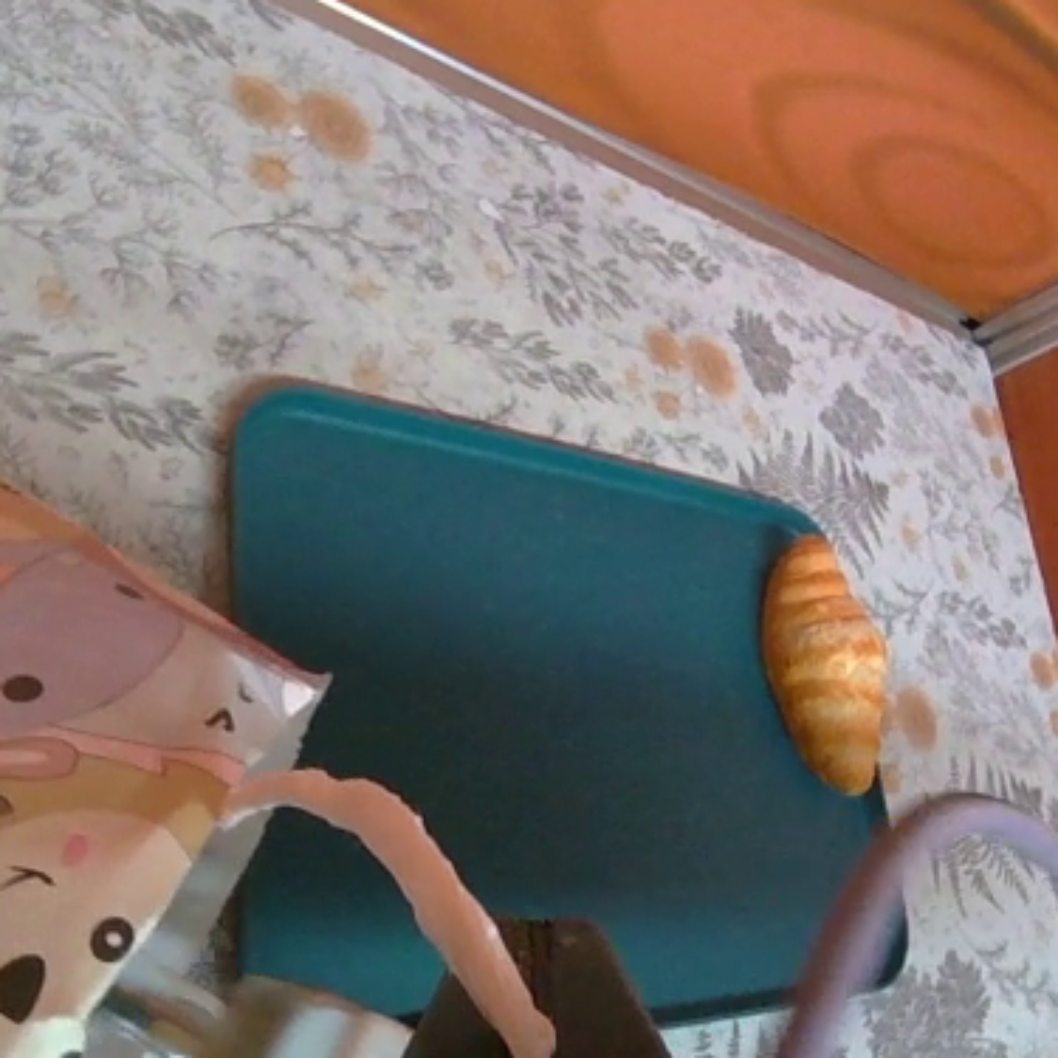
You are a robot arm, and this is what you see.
The teal tray near (x=529, y=610) to the croissant near (x=819, y=633), how far? Round it.
Approximately 17 cm
What width must the gripper clear to close on the croissant near (x=819, y=633)? Round it.
Approximately 6 cm
please estimate depth for the croissant near (x=819, y=633)
Round it.
Approximately 58 cm
I'm curious how long the croissant near (x=819, y=633) is. Round it.
Approximately 13 cm
